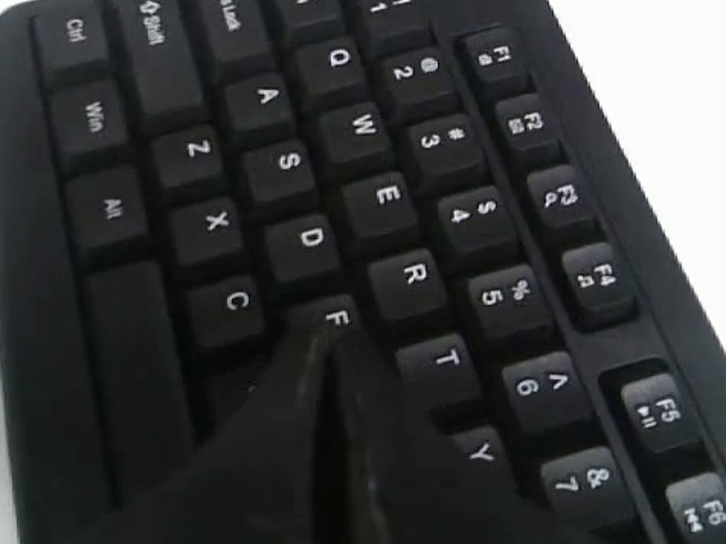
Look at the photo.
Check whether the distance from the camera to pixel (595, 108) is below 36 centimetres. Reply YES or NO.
YES.
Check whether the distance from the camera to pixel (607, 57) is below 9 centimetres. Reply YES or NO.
NO.
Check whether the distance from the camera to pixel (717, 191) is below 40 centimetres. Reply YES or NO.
YES.
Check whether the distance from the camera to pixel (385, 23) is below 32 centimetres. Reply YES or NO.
YES.
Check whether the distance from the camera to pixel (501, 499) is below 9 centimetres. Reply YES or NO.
YES.
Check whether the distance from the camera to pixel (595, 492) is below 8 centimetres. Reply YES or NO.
NO.
